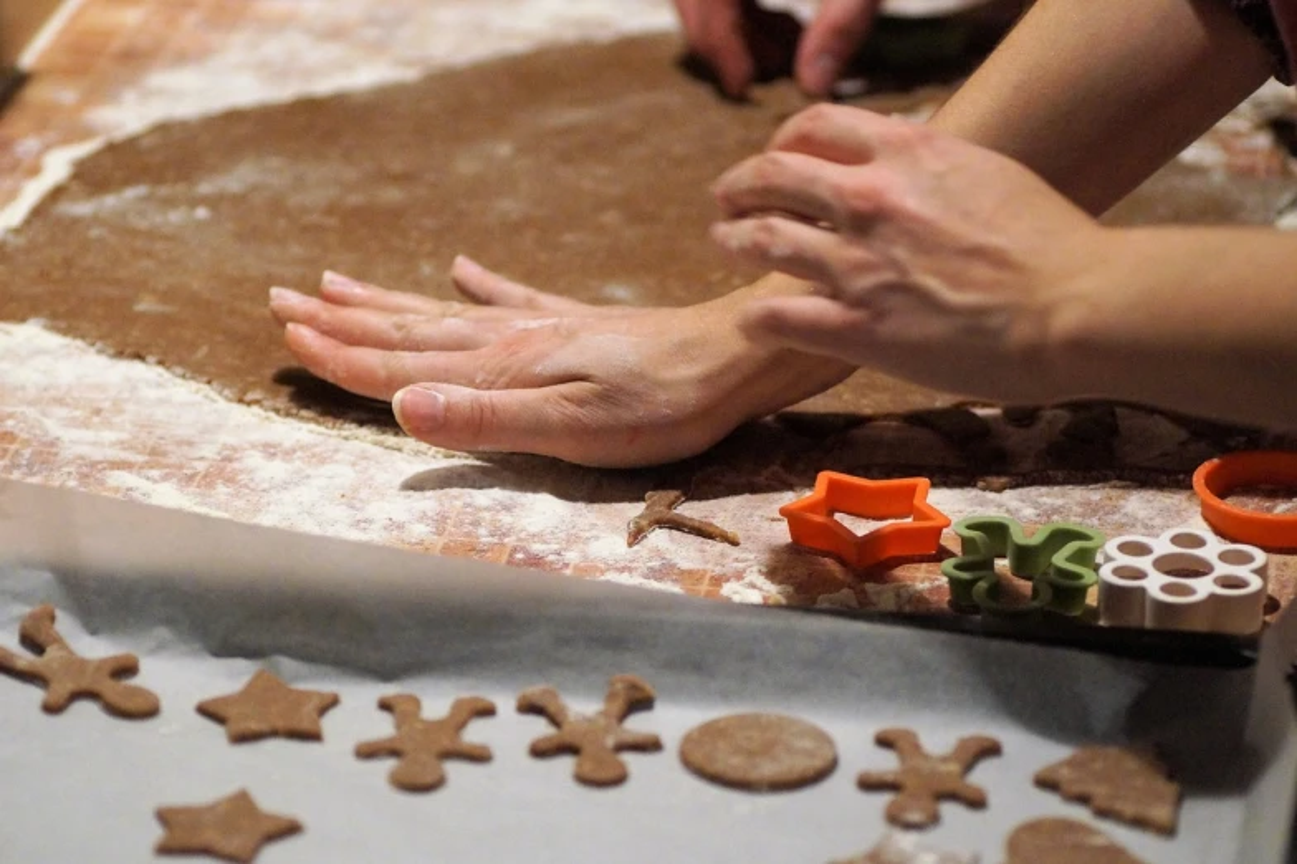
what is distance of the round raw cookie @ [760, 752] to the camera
Depth: 0.690 m.
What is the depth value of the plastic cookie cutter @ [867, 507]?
Approximately 0.821 m.
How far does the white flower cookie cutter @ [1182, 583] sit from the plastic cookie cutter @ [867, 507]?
They're about 0.123 m apart.
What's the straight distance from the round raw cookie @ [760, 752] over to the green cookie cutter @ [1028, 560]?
Just about 0.135 m.
